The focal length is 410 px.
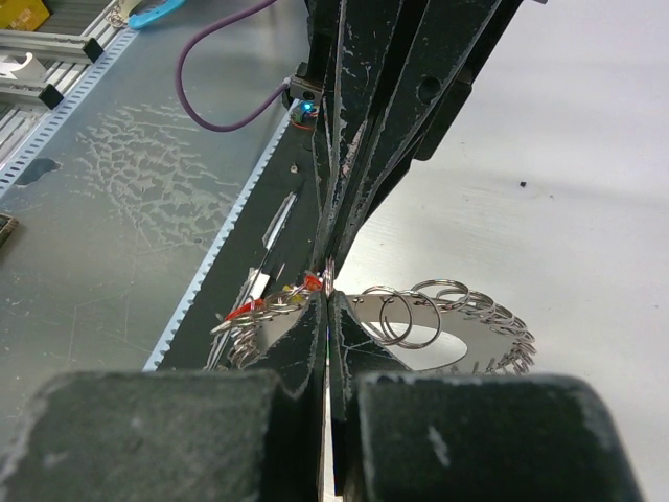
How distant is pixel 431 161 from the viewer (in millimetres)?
441

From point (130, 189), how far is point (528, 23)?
543mm

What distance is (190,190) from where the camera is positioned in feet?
1.579

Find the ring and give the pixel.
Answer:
(460,335)

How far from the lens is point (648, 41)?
46.3 cm

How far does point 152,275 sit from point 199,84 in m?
0.298

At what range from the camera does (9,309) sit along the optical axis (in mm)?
447

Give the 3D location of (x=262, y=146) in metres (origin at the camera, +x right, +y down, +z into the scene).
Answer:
(-0.087, -0.128, 0.494)

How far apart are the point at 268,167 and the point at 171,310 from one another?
0.624 feet

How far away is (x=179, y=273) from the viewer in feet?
1.408

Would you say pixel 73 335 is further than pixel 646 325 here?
Yes

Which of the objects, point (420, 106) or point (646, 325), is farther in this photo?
point (646, 325)

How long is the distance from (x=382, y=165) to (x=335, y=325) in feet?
0.237

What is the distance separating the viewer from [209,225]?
452mm

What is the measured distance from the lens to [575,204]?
387 mm

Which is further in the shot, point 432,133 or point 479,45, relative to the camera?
point 432,133

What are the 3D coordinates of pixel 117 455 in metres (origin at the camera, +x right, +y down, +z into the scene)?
(-0.016, 0.015, 0.030)

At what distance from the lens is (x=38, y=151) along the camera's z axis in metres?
0.568
